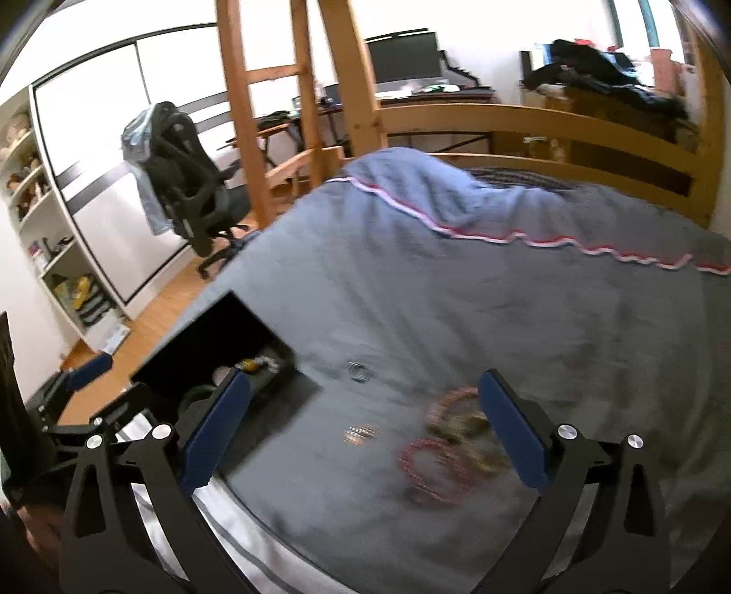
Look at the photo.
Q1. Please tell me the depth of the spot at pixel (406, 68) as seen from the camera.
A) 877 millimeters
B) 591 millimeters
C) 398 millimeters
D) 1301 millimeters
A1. D

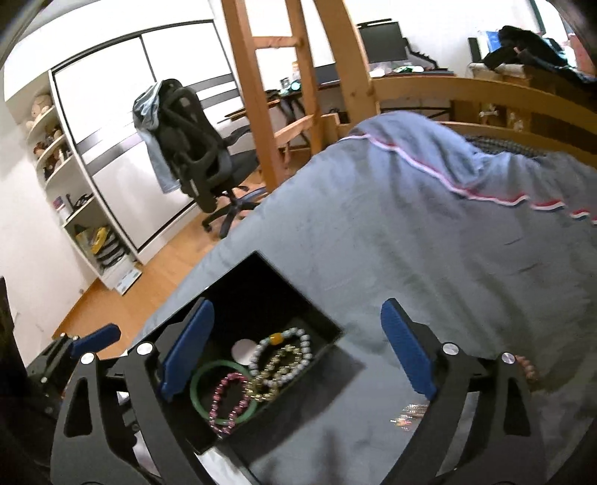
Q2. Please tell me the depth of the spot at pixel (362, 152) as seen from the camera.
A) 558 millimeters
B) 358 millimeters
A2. B

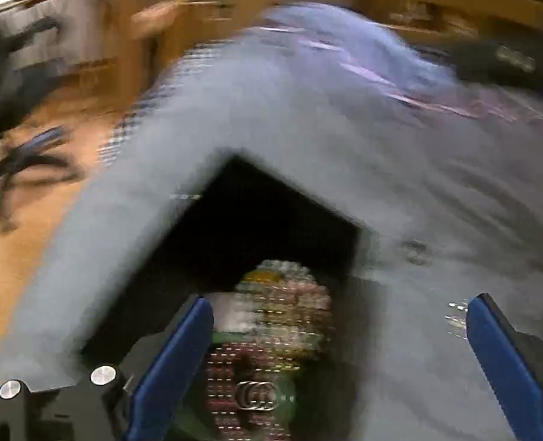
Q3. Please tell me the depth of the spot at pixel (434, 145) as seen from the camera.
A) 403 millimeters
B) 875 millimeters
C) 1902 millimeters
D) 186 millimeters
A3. A

